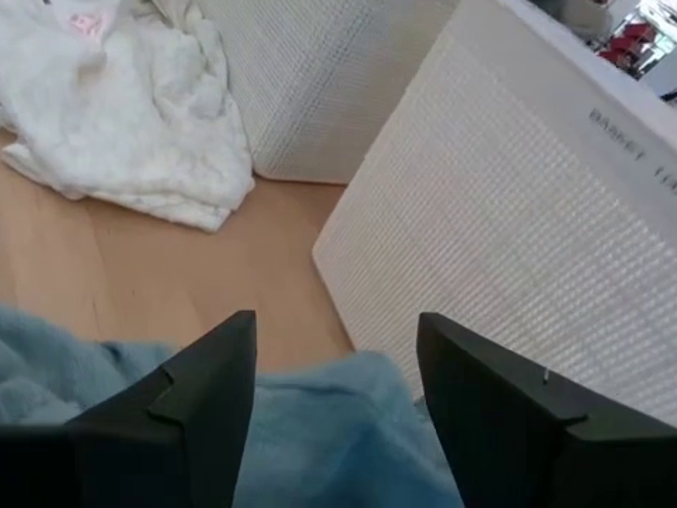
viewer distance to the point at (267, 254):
13.3 inches
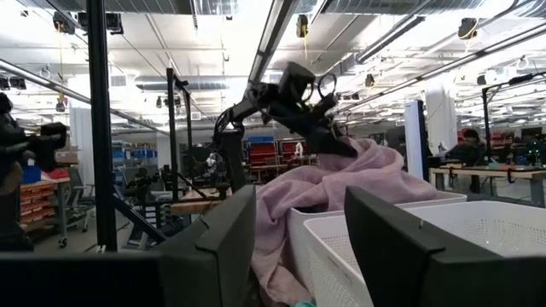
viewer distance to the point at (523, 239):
13.5 inches
